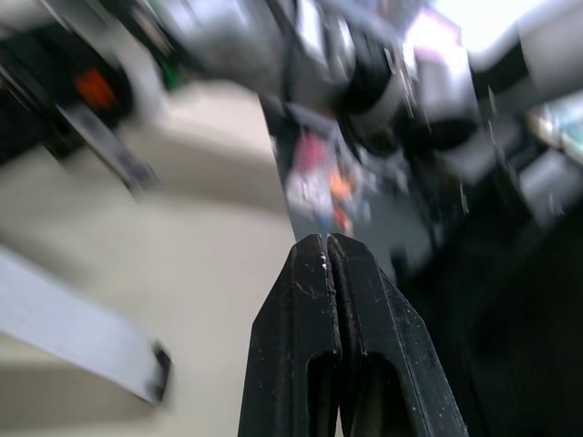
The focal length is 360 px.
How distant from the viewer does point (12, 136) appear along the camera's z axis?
0.15 meters

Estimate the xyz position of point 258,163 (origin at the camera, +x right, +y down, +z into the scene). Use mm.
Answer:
(-30, -50, 315)

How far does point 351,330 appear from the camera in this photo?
0.06m

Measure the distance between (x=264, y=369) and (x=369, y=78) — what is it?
0.23m

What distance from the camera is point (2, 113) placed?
0.468ft

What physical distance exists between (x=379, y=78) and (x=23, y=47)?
8.01 inches

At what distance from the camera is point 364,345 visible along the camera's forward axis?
59mm

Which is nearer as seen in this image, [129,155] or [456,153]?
[129,155]

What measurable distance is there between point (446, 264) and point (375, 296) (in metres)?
0.81

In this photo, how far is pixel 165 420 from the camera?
152 mm

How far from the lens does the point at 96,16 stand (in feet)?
0.52

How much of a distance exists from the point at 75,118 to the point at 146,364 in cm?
10.6

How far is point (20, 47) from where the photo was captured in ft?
0.45

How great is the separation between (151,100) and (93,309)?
0.10 meters

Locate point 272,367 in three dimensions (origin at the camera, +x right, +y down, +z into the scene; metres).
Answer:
(-0.003, 0.023, 0.057)

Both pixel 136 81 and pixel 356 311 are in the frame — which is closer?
pixel 356 311

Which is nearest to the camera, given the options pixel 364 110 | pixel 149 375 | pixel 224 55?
pixel 149 375

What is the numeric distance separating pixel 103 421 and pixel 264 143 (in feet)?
0.85

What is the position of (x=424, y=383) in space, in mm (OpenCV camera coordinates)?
(21, 26, 57)

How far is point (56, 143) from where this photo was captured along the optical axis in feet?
0.54

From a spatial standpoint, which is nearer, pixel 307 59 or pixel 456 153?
pixel 307 59

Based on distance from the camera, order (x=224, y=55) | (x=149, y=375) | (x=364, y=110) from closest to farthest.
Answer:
(x=149, y=375)
(x=224, y=55)
(x=364, y=110)

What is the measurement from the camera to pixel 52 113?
14.5 centimetres
